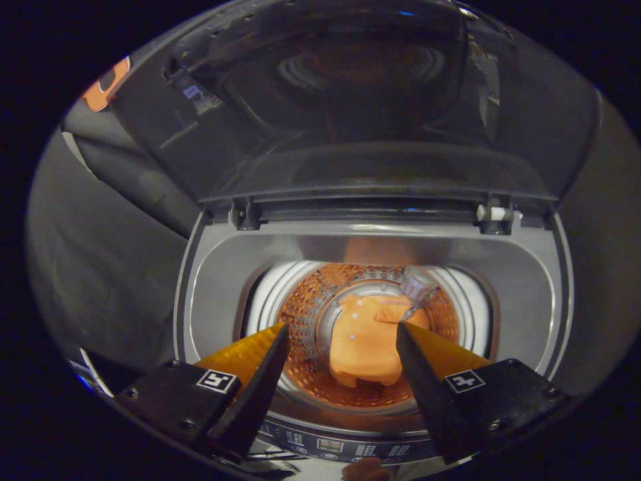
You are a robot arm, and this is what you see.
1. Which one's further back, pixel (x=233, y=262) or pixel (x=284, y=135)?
That's pixel (x=233, y=262).
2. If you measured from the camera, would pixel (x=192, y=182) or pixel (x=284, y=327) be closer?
Closer: pixel (x=284, y=327)
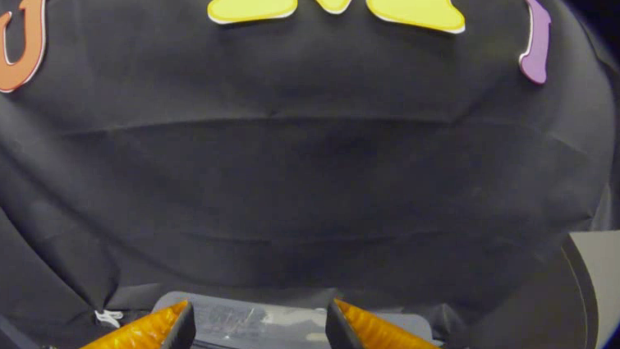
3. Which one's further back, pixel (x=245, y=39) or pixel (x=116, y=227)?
That's pixel (x=116, y=227).
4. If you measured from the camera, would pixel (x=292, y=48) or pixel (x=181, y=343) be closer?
Closer: pixel (x=181, y=343)
